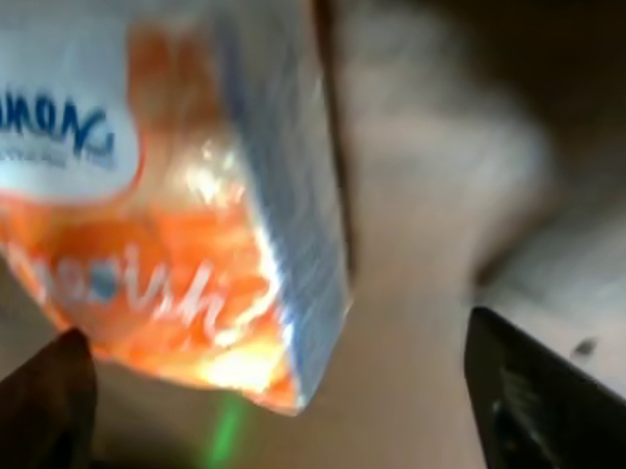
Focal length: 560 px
### distance gripper fingertips→the packet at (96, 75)? Spell it out.
Sixty millimetres.

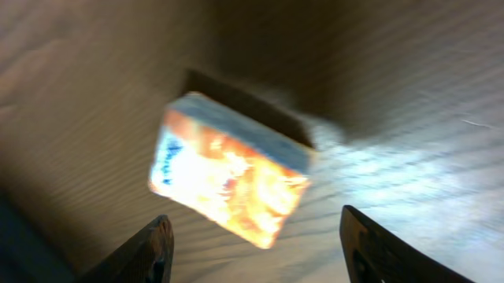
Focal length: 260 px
### distance gripper fingertips→the orange snack packet? Spell it out.
Thirty-five millimetres.

